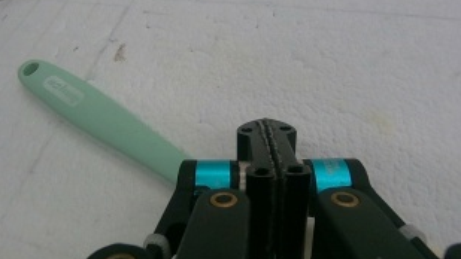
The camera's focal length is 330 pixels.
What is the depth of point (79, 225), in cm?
11.5
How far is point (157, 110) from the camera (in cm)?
13.5
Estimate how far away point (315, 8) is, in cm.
15.1
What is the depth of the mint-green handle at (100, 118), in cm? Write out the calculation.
Actual span ≈ 1.6 cm
Endpoints: (91, 133), (114, 100)
Apparent span = √((114 − 91)² + (133 − 100)²) = 40 px
Depth = focal length × actual span / apparent span = 330 × 1.6 / 40 = 13.2 cm
